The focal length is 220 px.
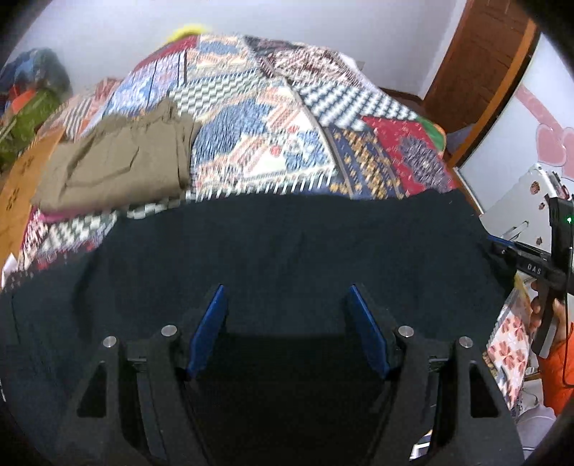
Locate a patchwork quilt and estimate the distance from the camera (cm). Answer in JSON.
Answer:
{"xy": [272, 136], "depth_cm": 25.0}

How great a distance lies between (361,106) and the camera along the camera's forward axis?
0.327 metres

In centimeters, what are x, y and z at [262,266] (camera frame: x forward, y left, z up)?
(14.3, 1.7, -2.3)

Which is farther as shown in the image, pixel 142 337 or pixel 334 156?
pixel 334 156

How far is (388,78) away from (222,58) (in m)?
1.781

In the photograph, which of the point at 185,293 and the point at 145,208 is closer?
the point at 185,293

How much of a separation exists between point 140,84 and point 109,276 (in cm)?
48.6

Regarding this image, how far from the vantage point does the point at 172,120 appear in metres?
0.260

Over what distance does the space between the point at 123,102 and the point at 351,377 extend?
1.979 ft

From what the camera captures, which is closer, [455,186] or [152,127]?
[152,127]

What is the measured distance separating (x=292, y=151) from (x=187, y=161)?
12.4 cm

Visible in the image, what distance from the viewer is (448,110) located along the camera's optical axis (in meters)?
1.392

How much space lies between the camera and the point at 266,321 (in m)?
0.126

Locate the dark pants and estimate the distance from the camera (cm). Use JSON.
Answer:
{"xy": [287, 251], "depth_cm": 15.1}

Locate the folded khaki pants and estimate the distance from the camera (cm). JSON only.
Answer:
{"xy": [118, 168], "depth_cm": 20.1}

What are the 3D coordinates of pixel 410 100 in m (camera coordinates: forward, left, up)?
(1.671, -1.219, 1.312)

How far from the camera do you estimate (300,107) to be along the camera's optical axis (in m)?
0.275

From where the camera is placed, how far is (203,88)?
36.5 centimetres

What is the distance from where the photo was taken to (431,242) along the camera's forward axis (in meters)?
0.199

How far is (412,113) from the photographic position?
1.168 feet
